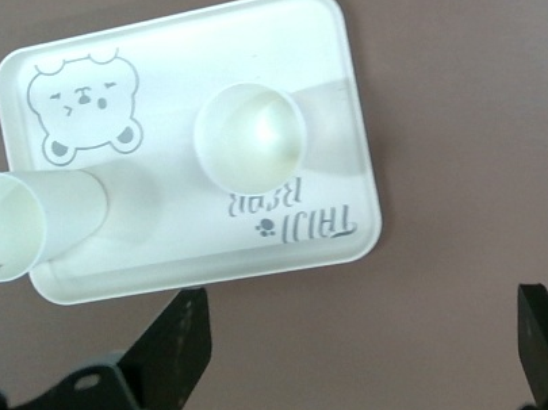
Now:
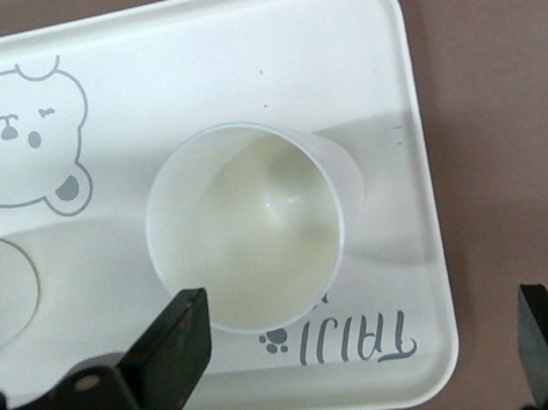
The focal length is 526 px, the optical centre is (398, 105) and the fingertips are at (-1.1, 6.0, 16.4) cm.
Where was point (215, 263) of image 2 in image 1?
[234, 172]
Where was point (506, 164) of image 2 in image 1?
[410, 110]
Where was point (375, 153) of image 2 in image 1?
[328, 105]
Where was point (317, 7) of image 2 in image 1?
[290, 14]
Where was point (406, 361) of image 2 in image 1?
[350, 236]
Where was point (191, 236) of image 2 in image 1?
[218, 151]
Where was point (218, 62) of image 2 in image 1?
[226, 50]
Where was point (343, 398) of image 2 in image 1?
[310, 259]
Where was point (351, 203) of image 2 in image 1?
[314, 136]
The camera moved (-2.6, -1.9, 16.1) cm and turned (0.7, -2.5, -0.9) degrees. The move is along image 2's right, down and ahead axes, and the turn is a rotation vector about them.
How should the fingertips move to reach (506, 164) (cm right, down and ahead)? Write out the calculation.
Same point in image 1: (410, 110)
Lens distortion: small
Corrected for the turn = (410, 110) rotated by (-0.7, 2.5, 0.9) degrees = (433, 117)
Disparity in x = 433 − 506 = -73 px
Pixels from centre = 433 − 398 = 35 px
Depth = (focal length × move right − pixels from centre × move ahead) / disparity = (526 × (-2.6) − 35 × 16.1) / (-73) = (-1367.6 − 563.5) / (-73) = -1931.1 / (-73) = 26.5 cm
Right of the camera = (x − centre x) × depth / focal length = (506 − 398) × 26.5 / 526 = 5.4 cm
Down from the camera = (y − centre y) × depth / focal length = (164 − 105) × 26.5 / 526 = 3.0 cm
From the fingertips = (right, down, depth) − fingertips = (5.4, 3.0, 26.5) − (-1.1, 6.0, 16.4) = (6.5, -3.0, 10.1) cm
Between the fingers? no
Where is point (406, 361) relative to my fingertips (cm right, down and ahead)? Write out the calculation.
Same point in image 1: (350, 236)
Lens distortion: small
Corrected for the turn = (350, 236) rotated by (-0.7, 2.5, 0.9) degrees = (371, 242)
Disparity in y = 242 − 361 = -119 px
Pixels from centre = 242 − 105 = 137 px
Depth = (focal length × move down − pixels from centre × move ahead) / disparity = (526 × (-1.9) − 137 × 16.1) / (-119) = (-999.4 − 2205.7) / (-119) = -3205.1 / (-119) = 26.9 cm
Right of the camera ≈ 0.4 cm
Down from the camera ≈ 13.3 cm
From the fingertips = (right, down, depth) − fingertips = (0.4, 13.3, 26.9) − (-1.1, 6.0, 16.4) = (1.5, 7.3, 10.5) cm
Between the fingers? no
